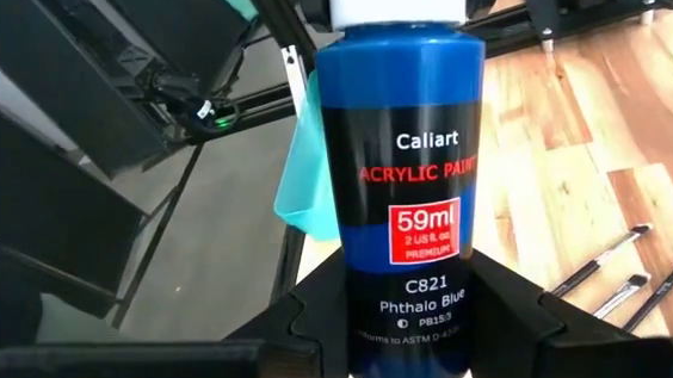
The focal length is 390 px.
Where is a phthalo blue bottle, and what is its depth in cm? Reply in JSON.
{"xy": [400, 191], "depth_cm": 7.1}
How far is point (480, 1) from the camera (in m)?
0.071
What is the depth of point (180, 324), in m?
1.601
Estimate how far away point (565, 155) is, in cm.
38.1
